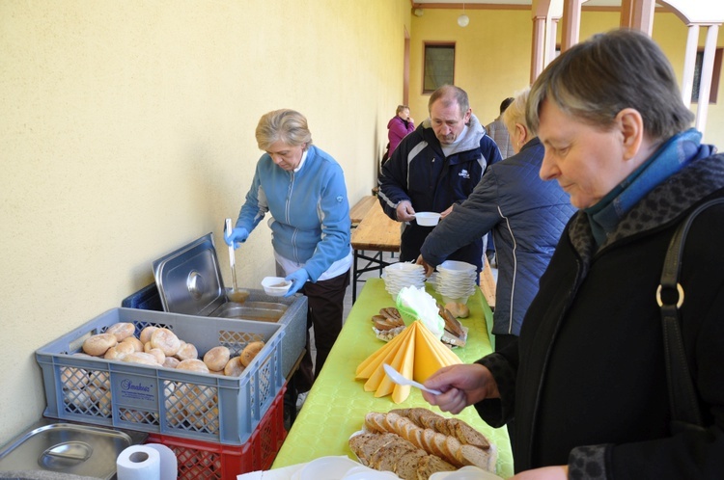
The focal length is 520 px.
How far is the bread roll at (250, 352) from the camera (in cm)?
172.3
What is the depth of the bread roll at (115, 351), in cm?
160.9
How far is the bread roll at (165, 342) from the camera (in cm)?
173.9
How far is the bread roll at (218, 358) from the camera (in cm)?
175.6
